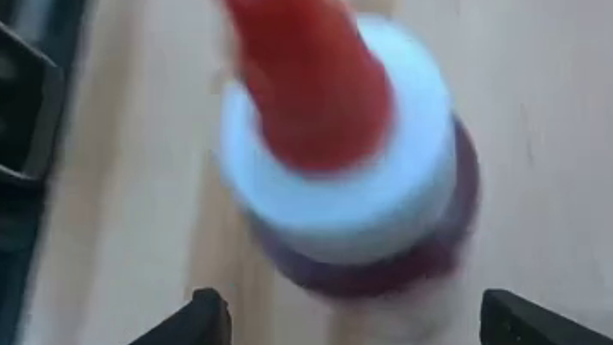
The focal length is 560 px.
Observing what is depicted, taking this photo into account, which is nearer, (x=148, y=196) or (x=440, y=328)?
(x=440, y=328)

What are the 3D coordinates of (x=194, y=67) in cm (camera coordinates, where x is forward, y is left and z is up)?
(19.1, 3.7, 3.5)

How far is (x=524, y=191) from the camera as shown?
0.15 metres

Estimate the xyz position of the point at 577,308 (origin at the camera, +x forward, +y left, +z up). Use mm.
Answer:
(135, -67, -33)

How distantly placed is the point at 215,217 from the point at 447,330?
0.244 ft

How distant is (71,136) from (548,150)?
15.2cm

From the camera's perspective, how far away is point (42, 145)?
7.25 inches

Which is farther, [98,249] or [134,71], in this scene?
[134,71]

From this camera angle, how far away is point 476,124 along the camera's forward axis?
159mm

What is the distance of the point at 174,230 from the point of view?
0.558ft

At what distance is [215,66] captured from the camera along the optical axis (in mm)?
189

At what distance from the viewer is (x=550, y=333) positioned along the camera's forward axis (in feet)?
0.27

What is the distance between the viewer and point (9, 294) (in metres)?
0.17

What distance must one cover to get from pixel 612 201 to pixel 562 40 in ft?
0.16

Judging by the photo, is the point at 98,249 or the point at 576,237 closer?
the point at 576,237

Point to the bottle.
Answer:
(345, 160)

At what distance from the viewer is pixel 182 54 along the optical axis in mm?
194

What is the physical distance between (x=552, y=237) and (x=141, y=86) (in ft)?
0.45
